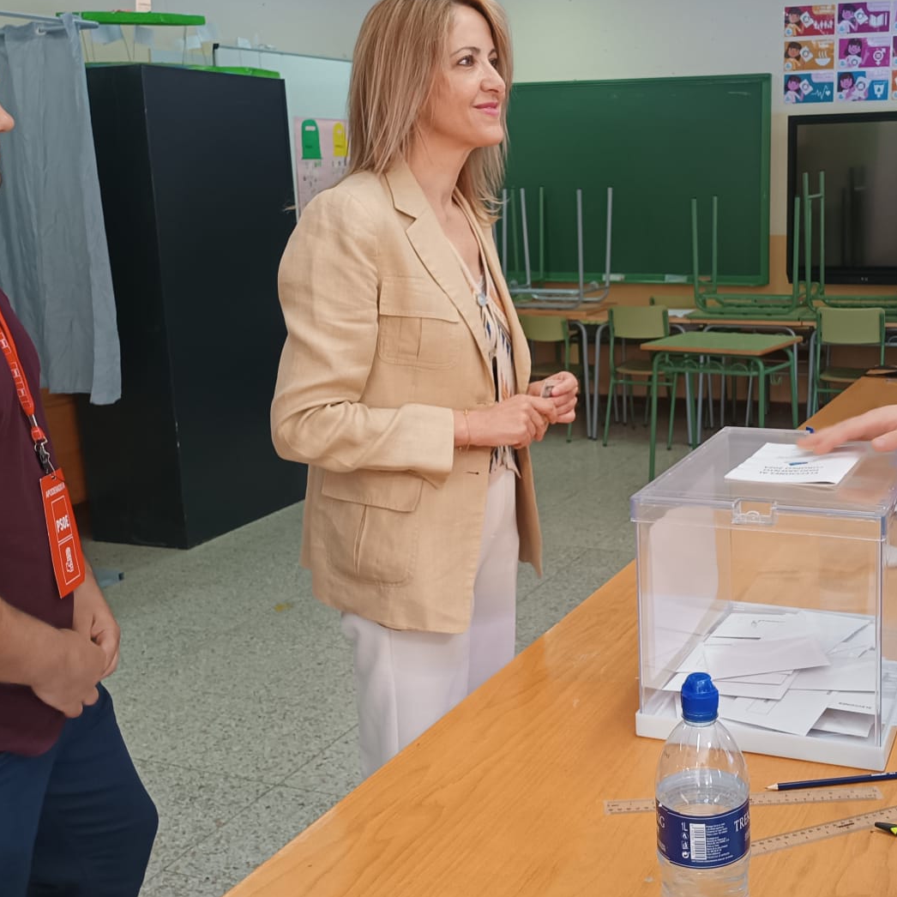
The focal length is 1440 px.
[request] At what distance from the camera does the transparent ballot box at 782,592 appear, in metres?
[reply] It's roughly 1.52 m from the lens.
